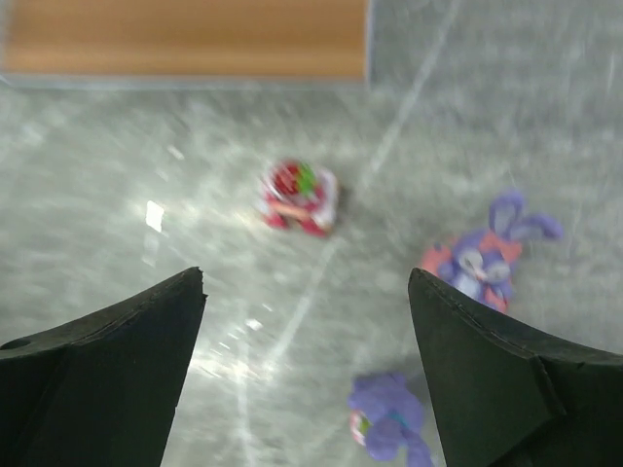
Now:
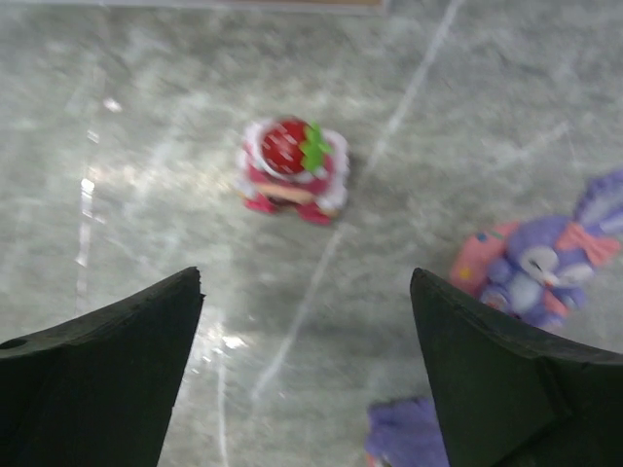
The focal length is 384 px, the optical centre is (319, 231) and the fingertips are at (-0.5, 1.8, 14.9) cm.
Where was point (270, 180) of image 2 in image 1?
[280, 203]
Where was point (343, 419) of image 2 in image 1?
[334, 387]
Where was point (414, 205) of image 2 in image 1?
[390, 224]
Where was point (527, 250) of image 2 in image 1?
[462, 253]
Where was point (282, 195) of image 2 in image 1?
[289, 214]
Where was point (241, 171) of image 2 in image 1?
[263, 199]
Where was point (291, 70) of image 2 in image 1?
[301, 127]
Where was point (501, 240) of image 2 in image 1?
[450, 248]
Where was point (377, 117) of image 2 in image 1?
[363, 160]
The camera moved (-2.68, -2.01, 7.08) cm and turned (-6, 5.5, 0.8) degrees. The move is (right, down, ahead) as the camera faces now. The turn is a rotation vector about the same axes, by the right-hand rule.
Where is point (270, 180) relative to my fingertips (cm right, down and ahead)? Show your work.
Same point in image 1: (280, 203)
Lens distortion: small
Without the rotation = (280, 203) rotated by (6, -5.5, -0.8) degrees = (241, 162)
Parallax in x = 241 - 270 = -29 px
Pixels from centre = 241 - 319 = -78 px
Depth = (focal length * move right - pixels from centre * move ahead) / parallax = (384 * (-2.68) - (-78) * 7.08) / (-29) = (-1029.12 - (-552.24)) / (-29) = -476.88 / (-29) = 16.4 cm
Right of the camera = (x - centre x) * depth / focal length = (270 - 319) * 16.4 / 384 = -2.1 cm
Down from the camera = (y - centre y) * depth / focal length = (180 - 231) * 16.4 / 384 = -2.2 cm
Offset = (right, down, depth) - fingertips = (-2.1, -2.2, 16.4) - (-0.5, 1.8, 14.9) = (-1.6, -4.0, 1.5) cm
Would closing now pinch that exact spot? no
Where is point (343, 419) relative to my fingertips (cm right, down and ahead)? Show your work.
Same point in image 1: (334, 387)
Lens distortion: small
Without the rotation = (334, 387) rotated by (6, -5.5, -0.8) degrees = (299, 342)
Parallax in y = 342 - 419 = -77 px
Pixels from centre = 342 - 231 = 111 px
Depth = (focal length * move down - pixels from centre * move ahead) / parallax = (384 * (-2.01) - 111 * 7.08) / (-77) = (-771.84 - 785.88) / (-77) = -1557.72 / (-77) = 20.2 cm
Right of the camera = (x - centre x) * depth / focal length = (343 - 319) * 20.2 / 384 = 1.3 cm
Down from the camera = (y - centre y) * depth / focal length = (419 - 231) * 20.2 / 384 = 9.9 cm
Offset = (right, down, depth) - fingertips = (1.3, 9.9, 20.2) - (-0.5, 1.8, 14.9) = (1.8, 8.1, 5.3) cm
Would closing now pinch that exact spot? no
